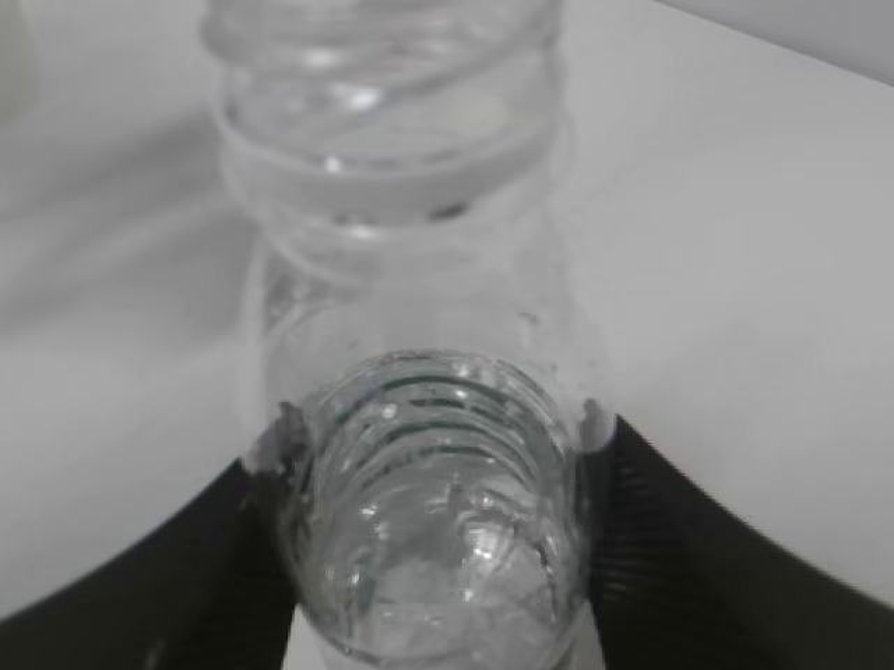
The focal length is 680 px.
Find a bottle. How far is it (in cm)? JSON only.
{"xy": [421, 240], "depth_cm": 29.8}
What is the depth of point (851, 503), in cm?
20.5
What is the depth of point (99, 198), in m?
0.320
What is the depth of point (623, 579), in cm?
9.4
